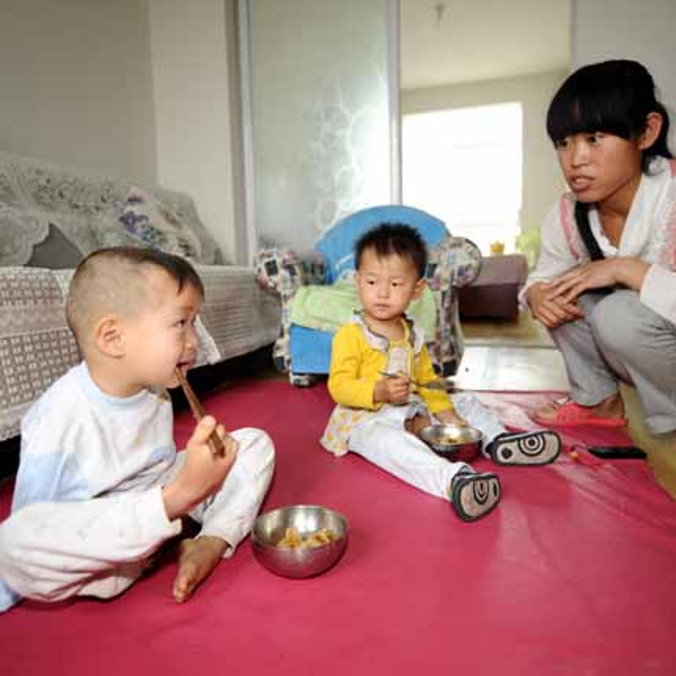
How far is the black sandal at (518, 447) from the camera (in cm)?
126.0
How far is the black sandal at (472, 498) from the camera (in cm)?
101.6
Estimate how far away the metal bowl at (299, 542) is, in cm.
87.1
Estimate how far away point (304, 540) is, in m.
0.899
